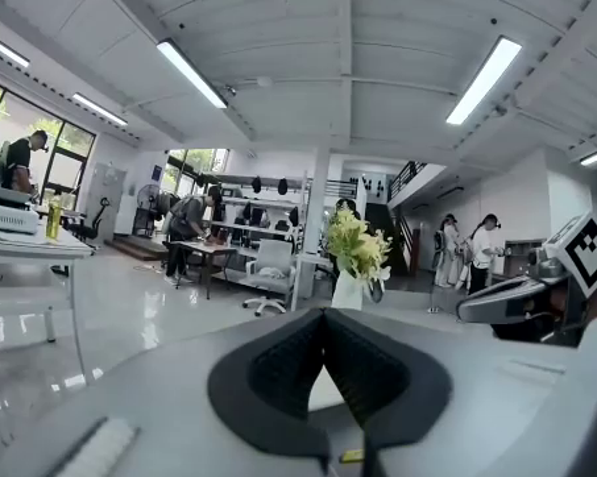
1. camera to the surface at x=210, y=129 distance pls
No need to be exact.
153 inches
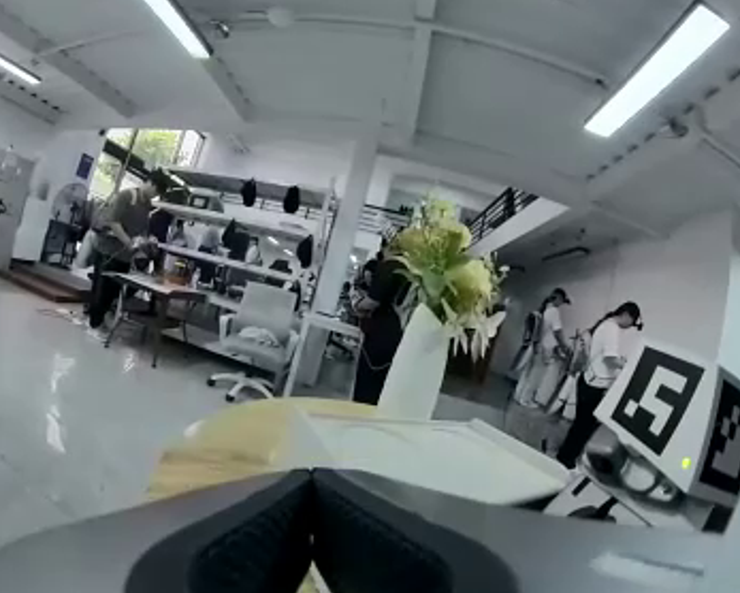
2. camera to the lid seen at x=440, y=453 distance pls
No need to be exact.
11 inches
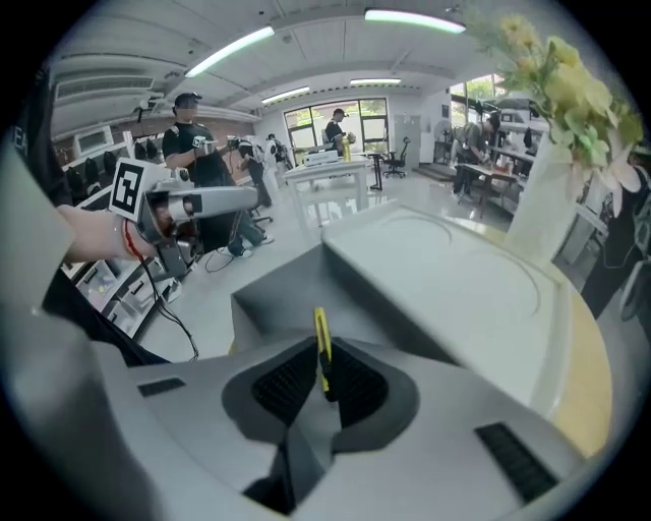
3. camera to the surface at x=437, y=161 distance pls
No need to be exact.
171 inches
